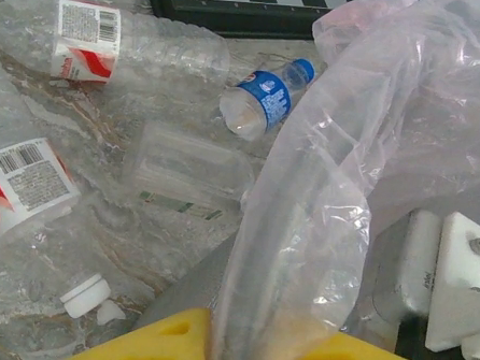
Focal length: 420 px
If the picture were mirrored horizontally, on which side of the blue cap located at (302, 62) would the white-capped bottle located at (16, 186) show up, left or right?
right
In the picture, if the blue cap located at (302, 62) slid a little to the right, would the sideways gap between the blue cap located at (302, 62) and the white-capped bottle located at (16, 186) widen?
yes
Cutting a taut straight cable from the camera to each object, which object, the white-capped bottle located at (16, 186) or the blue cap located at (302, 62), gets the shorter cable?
the white-capped bottle
